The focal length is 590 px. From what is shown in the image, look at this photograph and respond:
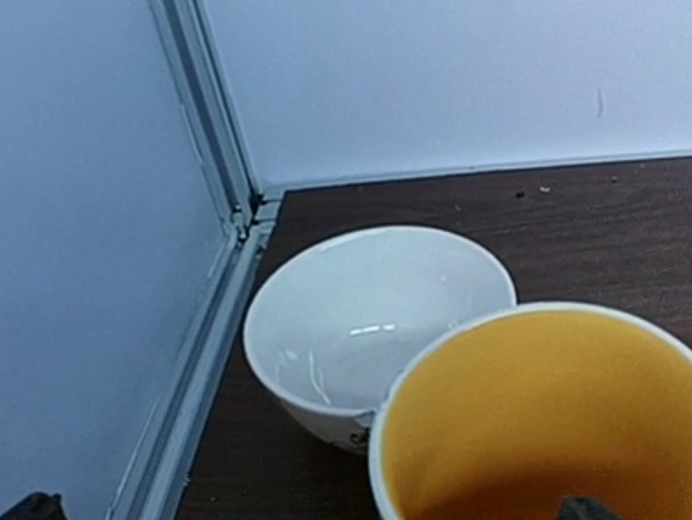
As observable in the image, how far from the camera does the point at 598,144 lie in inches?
17.94

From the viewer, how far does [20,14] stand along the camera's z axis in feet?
0.83

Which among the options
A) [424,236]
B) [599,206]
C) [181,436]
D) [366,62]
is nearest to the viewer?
[424,236]

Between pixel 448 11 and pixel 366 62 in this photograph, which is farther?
pixel 366 62

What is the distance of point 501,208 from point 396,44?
14.7 centimetres

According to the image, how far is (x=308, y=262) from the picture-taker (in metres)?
0.29

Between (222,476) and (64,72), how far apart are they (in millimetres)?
232

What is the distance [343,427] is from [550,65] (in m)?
0.33

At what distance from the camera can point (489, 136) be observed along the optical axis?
0.47m

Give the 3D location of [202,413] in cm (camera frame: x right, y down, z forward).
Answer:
(-8.0, 8.7, 32.0)

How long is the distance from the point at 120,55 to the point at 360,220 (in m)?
0.20

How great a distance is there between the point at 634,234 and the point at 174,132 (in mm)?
332

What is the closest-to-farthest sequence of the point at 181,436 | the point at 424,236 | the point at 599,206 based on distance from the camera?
the point at 424,236
the point at 181,436
the point at 599,206

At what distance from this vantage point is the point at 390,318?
11.45 inches

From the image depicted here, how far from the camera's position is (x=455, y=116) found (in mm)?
459

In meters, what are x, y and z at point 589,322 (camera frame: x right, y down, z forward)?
(0.061, 0.016, 0.141)

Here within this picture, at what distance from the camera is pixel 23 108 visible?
0.26 meters

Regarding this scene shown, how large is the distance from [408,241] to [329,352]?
66 mm

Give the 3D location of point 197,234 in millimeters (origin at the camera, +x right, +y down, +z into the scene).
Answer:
(-114, -19, 444)

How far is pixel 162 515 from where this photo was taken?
0.835 feet

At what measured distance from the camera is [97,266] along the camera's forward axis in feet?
1.04

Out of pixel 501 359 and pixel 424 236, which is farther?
pixel 424 236
